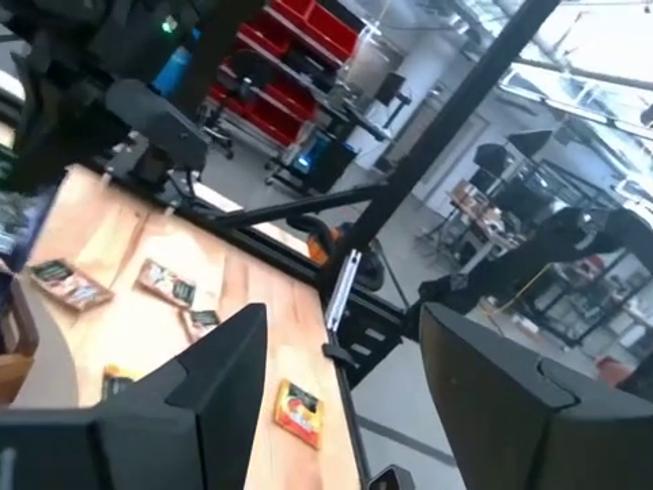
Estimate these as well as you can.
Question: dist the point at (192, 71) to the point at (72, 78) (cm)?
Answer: approximately 36.3 cm

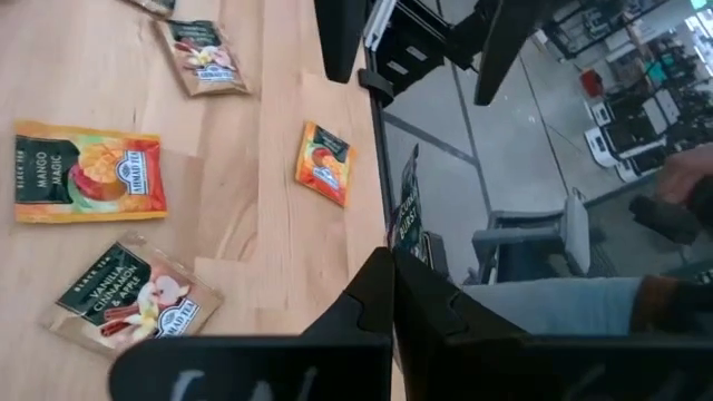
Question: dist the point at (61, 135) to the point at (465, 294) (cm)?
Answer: approximately 26.3 cm

